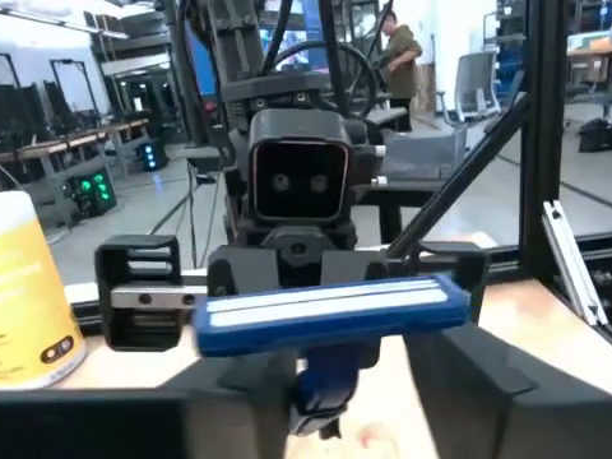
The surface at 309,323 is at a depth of 6.5cm.
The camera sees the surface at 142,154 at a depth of 547.2cm.
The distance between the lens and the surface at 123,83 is 514.1cm.
